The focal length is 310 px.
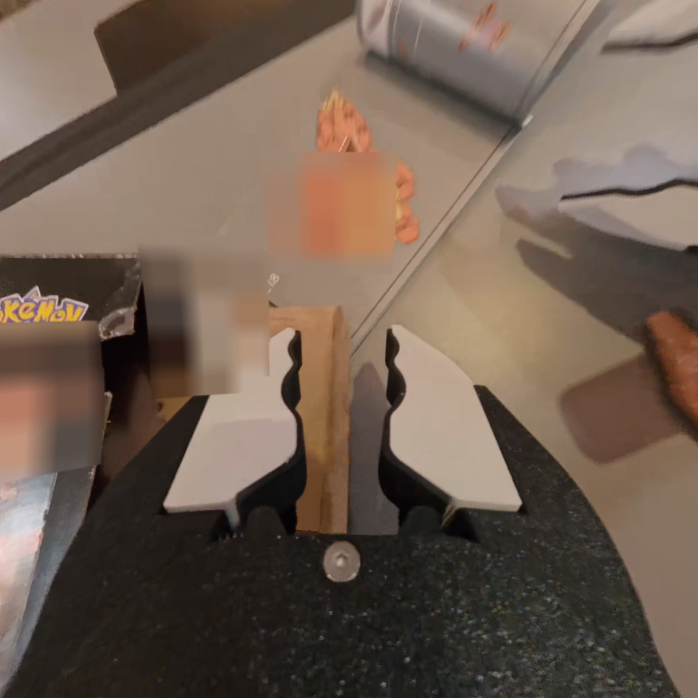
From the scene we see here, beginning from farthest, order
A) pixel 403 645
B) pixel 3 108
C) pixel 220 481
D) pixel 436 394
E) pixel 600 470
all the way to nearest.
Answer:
pixel 3 108, pixel 600 470, pixel 436 394, pixel 220 481, pixel 403 645

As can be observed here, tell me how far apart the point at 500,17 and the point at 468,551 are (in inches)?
9.43

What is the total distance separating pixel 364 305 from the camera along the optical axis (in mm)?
193

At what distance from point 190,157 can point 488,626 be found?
29.9 centimetres

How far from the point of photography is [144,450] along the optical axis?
0.072m

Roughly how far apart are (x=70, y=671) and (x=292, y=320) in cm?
16.9

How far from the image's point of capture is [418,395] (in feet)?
0.292

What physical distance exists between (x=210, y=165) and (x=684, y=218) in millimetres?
274

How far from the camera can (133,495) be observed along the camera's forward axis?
63mm

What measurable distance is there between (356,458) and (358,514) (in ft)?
0.102

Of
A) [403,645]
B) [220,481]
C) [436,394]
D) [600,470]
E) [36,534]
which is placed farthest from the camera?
[600,470]

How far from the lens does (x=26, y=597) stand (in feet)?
0.353

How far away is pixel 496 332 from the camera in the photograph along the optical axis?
7.28 inches

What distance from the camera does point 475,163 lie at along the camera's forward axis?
7.82 inches

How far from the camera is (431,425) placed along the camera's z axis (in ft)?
0.260

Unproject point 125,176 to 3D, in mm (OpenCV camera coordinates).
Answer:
(-173, -133, 236)

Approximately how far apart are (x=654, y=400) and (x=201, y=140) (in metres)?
0.342

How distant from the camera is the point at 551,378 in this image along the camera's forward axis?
0.177 metres

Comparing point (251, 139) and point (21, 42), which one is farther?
point (21, 42)

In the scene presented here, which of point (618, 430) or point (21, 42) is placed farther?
point (21, 42)

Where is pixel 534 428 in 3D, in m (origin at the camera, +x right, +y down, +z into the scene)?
(0.105, 0.045, 0.173)

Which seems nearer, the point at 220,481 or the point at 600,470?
the point at 220,481

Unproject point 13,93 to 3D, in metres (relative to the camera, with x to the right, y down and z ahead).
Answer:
(-0.291, -0.222, 0.265)
